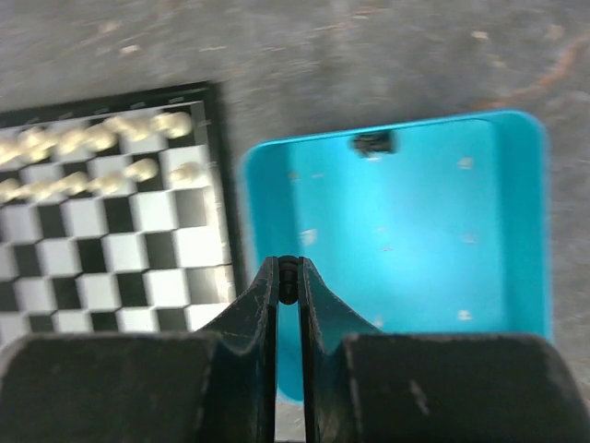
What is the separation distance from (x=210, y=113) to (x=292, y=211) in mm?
98

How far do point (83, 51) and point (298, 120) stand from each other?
188 mm

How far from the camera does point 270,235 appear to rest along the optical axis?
28.1cm

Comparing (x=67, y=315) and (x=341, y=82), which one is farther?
(x=67, y=315)

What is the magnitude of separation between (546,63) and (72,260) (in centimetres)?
39.7

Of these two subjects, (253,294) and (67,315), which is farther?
(67,315)

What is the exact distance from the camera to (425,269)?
280 millimetres

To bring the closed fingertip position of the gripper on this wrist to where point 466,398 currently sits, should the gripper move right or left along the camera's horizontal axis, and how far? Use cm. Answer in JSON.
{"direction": "right", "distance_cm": 1.7}

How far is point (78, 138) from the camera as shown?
0.932 ft

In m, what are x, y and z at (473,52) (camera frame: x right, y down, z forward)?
(0.128, -0.121, 0.254)

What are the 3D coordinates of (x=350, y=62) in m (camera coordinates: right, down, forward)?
(0.043, -0.118, 0.266)

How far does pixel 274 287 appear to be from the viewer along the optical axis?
112 mm

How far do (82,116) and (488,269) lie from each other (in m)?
0.338

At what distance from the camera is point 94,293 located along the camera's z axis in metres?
0.307

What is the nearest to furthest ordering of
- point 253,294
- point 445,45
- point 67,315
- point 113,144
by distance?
point 253,294 → point 445,45 → point 113,144 → point 67,315

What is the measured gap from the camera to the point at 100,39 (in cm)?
28.9

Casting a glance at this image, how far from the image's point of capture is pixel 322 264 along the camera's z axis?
29.1 cm

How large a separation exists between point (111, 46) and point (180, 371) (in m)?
0.330

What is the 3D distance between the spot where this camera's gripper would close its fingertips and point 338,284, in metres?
0.151

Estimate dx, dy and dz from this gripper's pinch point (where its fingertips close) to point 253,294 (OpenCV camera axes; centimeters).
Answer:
(-0.9, 0.3, -4.5)

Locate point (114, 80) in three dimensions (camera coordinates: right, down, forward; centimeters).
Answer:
(-14.7, -11.6, 29.3)

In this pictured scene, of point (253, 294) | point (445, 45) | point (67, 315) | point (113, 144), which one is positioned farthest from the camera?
point (67, 315)

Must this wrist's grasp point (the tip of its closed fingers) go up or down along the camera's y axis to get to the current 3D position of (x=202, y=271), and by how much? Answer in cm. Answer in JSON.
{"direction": "down", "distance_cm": 2.2}

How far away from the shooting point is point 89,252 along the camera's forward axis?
30.2 centimetres

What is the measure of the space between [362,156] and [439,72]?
8.0cm

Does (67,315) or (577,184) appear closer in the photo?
(577,184)

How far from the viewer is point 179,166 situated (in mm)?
278
